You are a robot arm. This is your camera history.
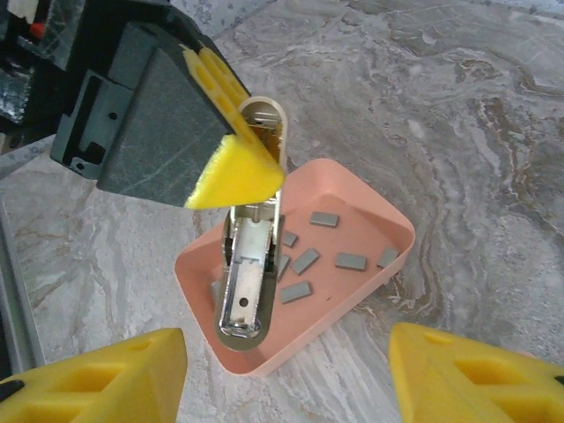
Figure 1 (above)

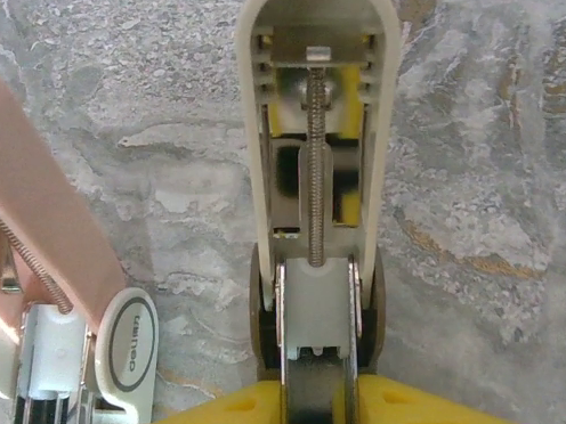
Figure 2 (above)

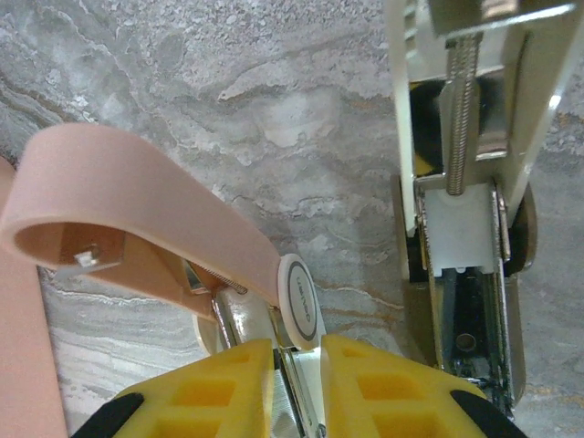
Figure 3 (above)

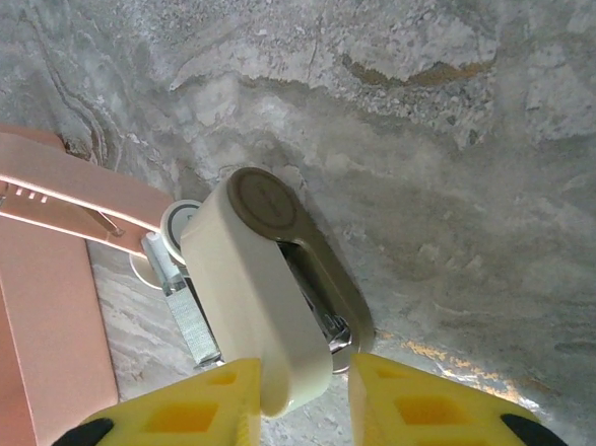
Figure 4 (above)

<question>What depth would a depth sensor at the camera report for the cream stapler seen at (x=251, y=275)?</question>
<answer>9.8 centimeters</answer>
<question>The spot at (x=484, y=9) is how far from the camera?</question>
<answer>8.8 centimeters</answer>
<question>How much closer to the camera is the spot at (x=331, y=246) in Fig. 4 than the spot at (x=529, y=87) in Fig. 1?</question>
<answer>25.7 centimeters</answer>
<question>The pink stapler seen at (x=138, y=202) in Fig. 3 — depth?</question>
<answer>4.9 centimeters</answer>
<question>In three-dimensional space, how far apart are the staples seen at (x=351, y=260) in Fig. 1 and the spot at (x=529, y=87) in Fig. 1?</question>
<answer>29.0 centimeters</answer>
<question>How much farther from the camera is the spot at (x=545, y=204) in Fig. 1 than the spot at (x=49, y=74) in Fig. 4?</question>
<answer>7.5 centimeters</answer>
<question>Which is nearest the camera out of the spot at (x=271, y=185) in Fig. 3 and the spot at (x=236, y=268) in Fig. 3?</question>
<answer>The spot at (x=236, y=268) in Fig. 3</answer>
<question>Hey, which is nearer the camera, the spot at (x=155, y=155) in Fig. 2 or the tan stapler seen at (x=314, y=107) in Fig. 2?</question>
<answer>The tan stapler seen at (x=314, y=107) in Fig. 2</answer>
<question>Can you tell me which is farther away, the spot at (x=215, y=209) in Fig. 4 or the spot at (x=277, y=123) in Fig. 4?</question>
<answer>The spot at (x=277, y=123) in Fig. 4</answer>
